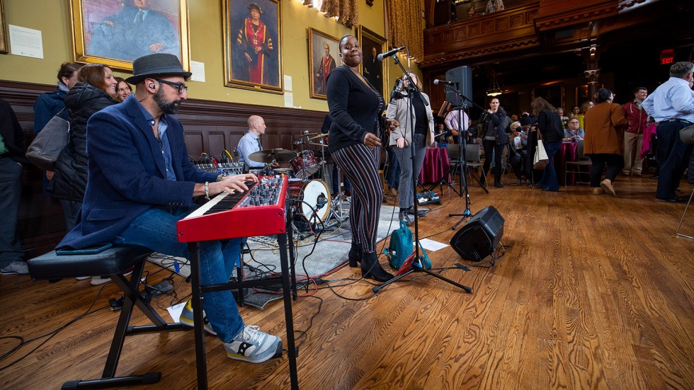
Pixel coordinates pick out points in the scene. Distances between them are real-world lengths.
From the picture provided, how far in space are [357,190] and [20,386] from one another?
1.90 m

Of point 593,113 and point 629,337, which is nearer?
point 629,337

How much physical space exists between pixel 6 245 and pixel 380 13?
8199 millimetres

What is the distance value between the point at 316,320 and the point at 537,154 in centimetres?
567

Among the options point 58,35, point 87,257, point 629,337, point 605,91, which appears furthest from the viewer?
point 605,91

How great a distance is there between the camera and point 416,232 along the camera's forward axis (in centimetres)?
232

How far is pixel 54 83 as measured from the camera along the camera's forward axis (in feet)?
10.7

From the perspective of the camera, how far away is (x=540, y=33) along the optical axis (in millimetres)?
8742

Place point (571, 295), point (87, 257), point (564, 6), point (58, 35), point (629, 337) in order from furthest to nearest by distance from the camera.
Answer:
1. point (564, 6)
2. point (58, 35)
3. point (571, 295)
4. point (629, 337)
5. point (87, 257)

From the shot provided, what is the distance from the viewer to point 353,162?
229 cm

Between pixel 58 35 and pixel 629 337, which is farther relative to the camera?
pixel 58 35

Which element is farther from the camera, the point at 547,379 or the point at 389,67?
the point at 389,67

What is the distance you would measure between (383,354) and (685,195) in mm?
6058

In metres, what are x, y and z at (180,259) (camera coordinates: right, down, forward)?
(-1.59, 0.62, 3.33)

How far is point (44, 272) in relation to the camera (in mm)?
1307

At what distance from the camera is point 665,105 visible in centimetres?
451

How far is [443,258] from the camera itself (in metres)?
2.90

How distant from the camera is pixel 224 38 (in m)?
4.69

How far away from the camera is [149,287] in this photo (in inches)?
94.5

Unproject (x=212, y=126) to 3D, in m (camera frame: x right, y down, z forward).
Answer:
(-1.78, -0.91, 4.61)

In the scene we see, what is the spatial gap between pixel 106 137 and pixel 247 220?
0.78 metres

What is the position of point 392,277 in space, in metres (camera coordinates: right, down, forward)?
(0.32, 0.58, 2.46)

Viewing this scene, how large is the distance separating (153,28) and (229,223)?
382 centimetres
